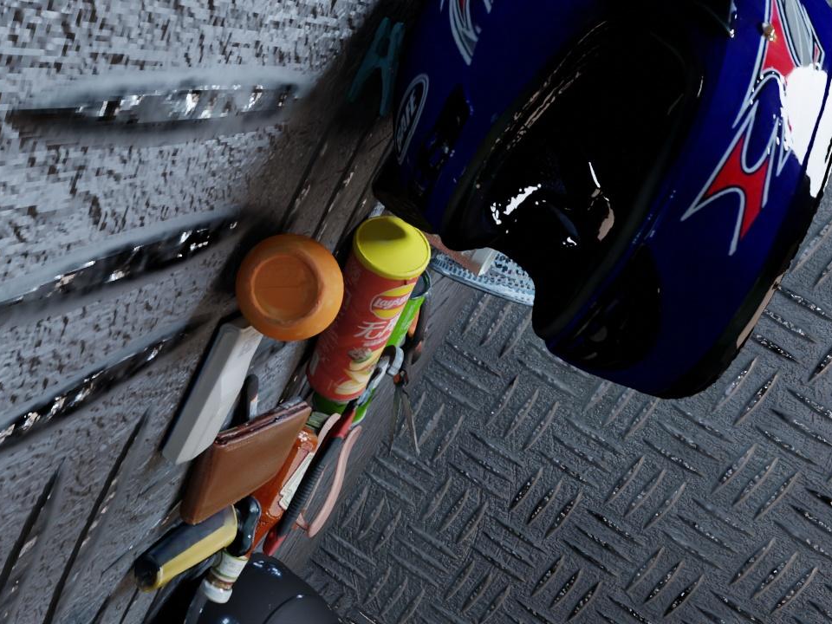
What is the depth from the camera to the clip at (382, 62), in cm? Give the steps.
Edges: (405, 29), (379, 107)
Real size across the line of sight ≈ 5.0 cm
Apparent size = √((405 - 379)² + (107 - 29)²) = 82 px
Focal length ≈ 800 px
Depth = focal length × real size / apparent size = 800 × 5.0 / 82 = 48.8 cm
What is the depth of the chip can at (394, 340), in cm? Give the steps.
Edges: (431, 284), (307, 423)
Real size across the line of sight ≈ 21.9 cm
Apparent size = √((431 - 307)² + (423 - 284)²) = 186 px
Depth = focal length × real size / apparent size = 800 × 21.9 / 186 = 94.2 cm
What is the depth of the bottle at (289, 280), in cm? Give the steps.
Edges: (235, 287), (343, 287)
Real size across the line of sight ≈ 7.4 cm
Apparent size = 343 - 235 = 108 px
Depth = focal length × real size / apparent size = 800 × 7.4 / 108 = 54.8 cm
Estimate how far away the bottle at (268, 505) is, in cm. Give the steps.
Edges: (313, 430), (206, 598)
Real size across the line of sight ≈ 21.6 cm
Apparent size = √((313 - 206)² + (598 - 430)²) = 199 px
Depth = focal length × real size / apparent size = 800 × 21.6 / 199 = 86.8 cm
